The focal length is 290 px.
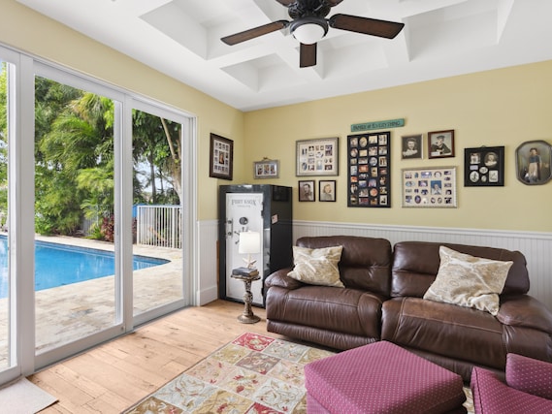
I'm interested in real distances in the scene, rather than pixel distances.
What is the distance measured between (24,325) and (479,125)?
4.47m

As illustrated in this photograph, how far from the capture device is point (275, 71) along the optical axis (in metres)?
3.60

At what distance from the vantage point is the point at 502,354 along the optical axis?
1.93 meters

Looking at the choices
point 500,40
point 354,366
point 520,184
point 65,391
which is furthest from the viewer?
point 520,184

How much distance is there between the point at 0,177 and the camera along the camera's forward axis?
2.10 meters

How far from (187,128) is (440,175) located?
304 centimetres

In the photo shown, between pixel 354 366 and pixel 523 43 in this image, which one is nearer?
pixel 354 366

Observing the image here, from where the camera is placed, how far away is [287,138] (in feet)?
13.7

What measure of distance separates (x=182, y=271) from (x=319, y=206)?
1976mm

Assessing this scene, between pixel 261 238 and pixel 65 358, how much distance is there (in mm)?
2146

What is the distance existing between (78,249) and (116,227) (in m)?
0.37

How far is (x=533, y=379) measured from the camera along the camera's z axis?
1363 millimetres

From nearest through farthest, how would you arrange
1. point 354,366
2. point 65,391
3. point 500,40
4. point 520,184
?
point 354,366, point 65,391, point 500,40, point 520,184

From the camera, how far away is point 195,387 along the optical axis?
80.4 inches

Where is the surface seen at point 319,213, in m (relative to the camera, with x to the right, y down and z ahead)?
(0.59, 0.09, 3.98)

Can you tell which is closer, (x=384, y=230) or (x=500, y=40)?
(x=500, y=40)

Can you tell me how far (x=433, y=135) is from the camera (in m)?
3.30

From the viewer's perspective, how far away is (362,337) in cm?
242

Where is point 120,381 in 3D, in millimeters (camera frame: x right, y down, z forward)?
(-1127, 1268, 2112)

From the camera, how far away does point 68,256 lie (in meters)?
2.66

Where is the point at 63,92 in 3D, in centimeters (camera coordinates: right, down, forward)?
(-181, -97, 247)

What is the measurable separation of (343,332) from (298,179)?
2193 millimetres

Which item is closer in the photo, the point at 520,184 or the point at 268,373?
the point at 268,373
